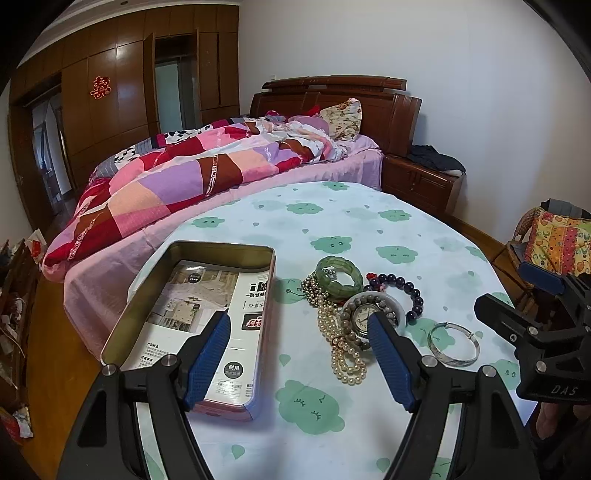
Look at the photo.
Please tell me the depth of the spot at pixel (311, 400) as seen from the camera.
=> 17.3 centimeters
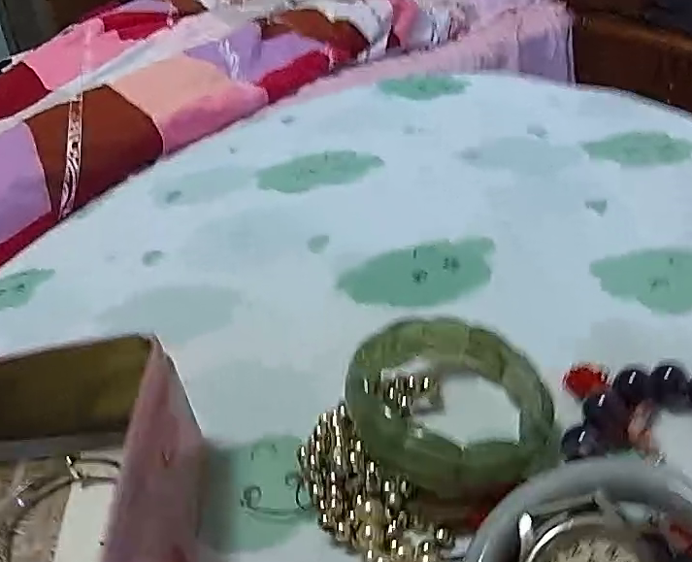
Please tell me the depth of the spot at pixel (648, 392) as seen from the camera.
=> 16.9 centimeters
